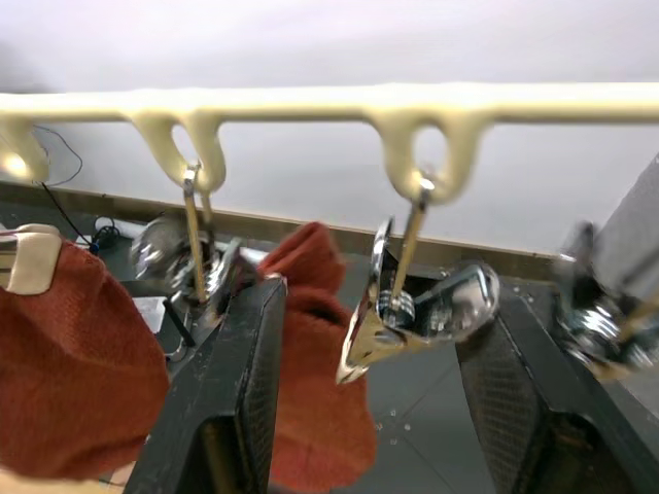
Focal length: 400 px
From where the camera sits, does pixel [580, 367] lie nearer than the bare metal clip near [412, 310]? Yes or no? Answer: yes
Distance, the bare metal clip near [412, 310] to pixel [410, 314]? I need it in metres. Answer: 0.001 metres
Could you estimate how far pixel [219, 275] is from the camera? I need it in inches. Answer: 3.5 inches
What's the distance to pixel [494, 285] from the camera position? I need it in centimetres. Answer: 7.9 centimetres
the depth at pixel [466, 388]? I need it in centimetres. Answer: 8.4 centimetres
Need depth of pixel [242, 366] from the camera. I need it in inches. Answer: 2.5 inches
